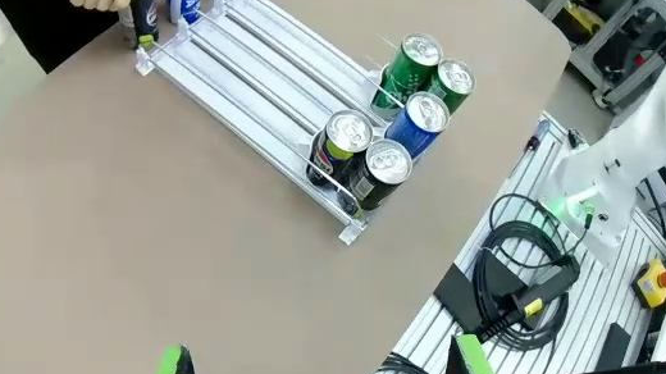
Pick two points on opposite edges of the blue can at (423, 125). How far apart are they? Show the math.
Real span ≈ 4.5 cm
Edges: (403, 110), (436, 135)
Apparent span = √((436 − 403)² + (135 − 110)²) = 41 px
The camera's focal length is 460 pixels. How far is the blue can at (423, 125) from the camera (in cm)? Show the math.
Distance = focal length × real span / apparent span = 460 × 4.5 / 41 = 50.5 cm
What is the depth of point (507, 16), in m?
0.786
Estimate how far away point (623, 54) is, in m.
1.889
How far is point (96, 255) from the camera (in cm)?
51.5
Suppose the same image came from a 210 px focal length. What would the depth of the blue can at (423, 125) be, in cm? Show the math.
Distance = focal length × real span / apparent span = 210 × 4.5 / 41 = 23.0 cm
